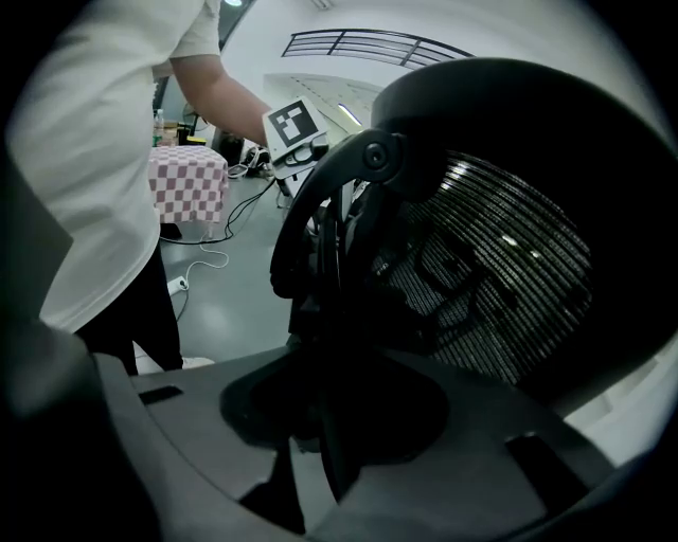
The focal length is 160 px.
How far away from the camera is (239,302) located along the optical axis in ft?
3.24

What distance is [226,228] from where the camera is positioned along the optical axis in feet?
4.72

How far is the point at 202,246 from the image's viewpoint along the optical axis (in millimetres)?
1138

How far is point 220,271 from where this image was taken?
1.07 m

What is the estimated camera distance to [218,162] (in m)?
0.85

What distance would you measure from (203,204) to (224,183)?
22.5 cm

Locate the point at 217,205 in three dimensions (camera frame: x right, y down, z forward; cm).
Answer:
(-96.5, -48.3, 105.2)

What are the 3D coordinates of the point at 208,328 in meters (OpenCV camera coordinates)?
(-0.769, 0.366, 0.753)

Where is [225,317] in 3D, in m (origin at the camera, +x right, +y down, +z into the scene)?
(-0.718, 0.319, 0.862)

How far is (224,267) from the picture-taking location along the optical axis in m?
1.11

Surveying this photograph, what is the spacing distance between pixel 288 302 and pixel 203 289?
24.45 inches

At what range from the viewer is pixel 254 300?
41.68 inches

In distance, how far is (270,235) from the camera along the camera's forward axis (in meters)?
1.71

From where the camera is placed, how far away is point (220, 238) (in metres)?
1.30

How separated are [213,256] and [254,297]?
52.8cm
